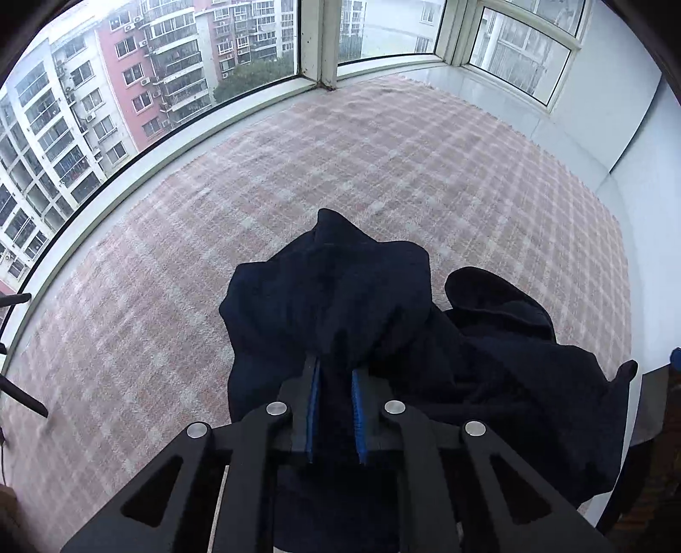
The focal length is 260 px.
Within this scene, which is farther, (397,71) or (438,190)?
(397,71)

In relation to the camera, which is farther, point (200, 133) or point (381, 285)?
point (200, 133)

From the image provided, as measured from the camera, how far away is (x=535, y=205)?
294mm

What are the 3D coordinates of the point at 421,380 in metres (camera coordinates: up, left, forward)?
(-0.049, -0.043, 0.124)

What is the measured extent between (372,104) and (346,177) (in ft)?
0.722

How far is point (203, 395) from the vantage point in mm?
176

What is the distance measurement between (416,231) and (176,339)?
0.248 m

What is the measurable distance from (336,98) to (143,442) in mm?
545

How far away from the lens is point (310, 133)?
32.0 cm

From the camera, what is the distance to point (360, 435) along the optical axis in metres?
0.072

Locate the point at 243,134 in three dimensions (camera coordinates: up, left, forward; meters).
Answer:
(0.219, 0.138, 0.317)

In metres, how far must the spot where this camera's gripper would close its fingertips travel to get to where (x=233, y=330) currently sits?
0.068

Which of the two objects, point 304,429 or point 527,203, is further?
point 527,203

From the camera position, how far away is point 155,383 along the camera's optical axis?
17.4 centimetres

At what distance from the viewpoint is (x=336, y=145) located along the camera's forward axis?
30.8cm

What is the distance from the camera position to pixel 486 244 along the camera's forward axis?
251 millimetres

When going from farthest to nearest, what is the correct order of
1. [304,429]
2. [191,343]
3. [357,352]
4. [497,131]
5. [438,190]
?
[497,131], [438,190], [191,343], [357,352], [304,429]

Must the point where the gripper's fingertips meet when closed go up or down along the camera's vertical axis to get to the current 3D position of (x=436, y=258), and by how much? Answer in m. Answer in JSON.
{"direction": "up", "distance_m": 0.061}

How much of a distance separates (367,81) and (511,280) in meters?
0.487

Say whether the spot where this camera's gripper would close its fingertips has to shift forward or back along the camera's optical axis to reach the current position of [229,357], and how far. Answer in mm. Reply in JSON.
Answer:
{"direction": "forward", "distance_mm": 60}

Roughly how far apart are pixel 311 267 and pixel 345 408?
76 mm

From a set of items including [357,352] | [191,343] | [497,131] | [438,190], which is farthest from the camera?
[497,131]

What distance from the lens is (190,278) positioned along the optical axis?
220mm

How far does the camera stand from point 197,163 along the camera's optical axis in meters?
0.289

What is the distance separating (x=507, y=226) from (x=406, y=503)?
0.319 metres

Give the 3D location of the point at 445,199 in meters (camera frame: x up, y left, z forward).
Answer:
(0.100, -0.125, 0.276)

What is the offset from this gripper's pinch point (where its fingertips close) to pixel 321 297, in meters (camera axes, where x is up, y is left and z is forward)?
(0.029, 0.008, 0.003)
